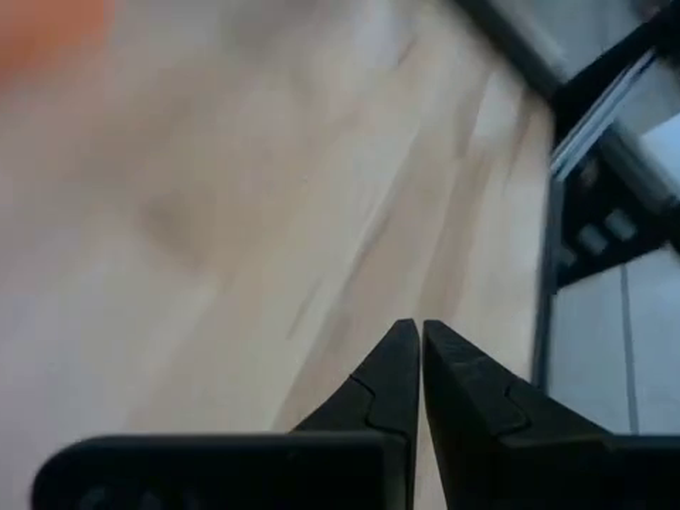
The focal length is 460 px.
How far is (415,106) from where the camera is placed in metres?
0.342

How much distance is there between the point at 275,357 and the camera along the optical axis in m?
0.191

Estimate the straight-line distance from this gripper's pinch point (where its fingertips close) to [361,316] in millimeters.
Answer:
118

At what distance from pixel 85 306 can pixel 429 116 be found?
269 millimetres

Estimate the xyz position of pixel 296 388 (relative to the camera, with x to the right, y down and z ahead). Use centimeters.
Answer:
(-1.7, 5.5, 19.0)

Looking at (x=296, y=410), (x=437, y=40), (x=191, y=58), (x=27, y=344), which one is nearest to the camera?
(x=27, y=344)

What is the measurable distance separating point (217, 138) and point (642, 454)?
22.3 centimetres

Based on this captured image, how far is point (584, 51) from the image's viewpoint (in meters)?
0.475

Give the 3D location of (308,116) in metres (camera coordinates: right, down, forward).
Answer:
(-0.018, -0.080, 0.270)

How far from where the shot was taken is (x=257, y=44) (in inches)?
10.79

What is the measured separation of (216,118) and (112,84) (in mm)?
45

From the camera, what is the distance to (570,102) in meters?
0.473

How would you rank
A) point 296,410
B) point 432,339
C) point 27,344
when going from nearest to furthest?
point 432,339
point 27,344
point 296,410

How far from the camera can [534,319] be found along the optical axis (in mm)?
310

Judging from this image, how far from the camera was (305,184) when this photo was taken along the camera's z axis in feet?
0.801

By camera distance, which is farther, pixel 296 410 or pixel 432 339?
pixel 296 410

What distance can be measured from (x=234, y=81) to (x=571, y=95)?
38.1 cm

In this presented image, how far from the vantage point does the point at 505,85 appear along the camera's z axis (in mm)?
458

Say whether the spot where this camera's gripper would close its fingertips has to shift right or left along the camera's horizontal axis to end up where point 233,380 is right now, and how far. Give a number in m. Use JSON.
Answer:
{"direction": "left", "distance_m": 0.060}

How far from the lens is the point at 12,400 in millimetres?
141

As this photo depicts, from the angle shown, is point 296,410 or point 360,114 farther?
point 360,114

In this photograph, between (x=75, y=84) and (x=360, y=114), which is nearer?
(x=75, y=84)

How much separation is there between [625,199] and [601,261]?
0.323 feet

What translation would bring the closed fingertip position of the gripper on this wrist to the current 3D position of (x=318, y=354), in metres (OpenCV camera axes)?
(-0.029, 0.024, 0.095)

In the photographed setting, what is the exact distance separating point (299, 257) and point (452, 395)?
6.01 inches

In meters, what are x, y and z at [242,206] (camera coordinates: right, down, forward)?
(-0.044, -0.023, 0.217)

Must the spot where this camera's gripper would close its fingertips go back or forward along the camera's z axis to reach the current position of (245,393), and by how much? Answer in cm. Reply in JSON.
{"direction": "forward", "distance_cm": 7.0}
